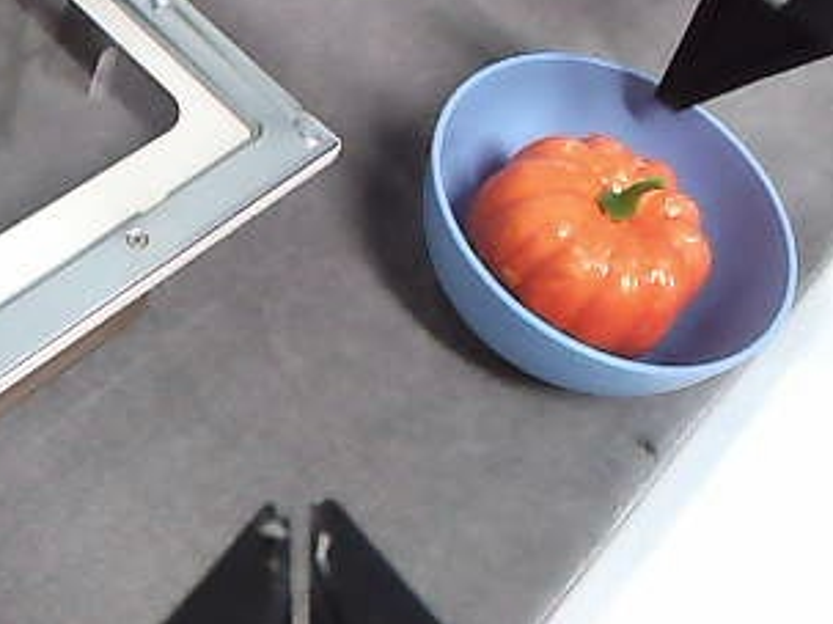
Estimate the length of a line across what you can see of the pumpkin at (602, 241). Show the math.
True size ≈ 8.3 cm
Edge pixels: (496, 170), (690, 300)
Size in pixels = √((690 - 496)² + (300 - 170)²) = 234 px
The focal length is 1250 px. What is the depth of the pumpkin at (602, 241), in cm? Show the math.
Distance from the camera = focal length × true size / size in pixels = 1250 × 8.3 / 234 = 44.3 cm
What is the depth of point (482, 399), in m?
0.442
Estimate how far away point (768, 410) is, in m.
0.475
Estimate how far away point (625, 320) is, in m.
0.437
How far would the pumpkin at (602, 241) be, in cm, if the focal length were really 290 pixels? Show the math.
Distance from the camera = focal length × true size / size in pixels = 290 × 8.3 / 234 = 10.3 cm
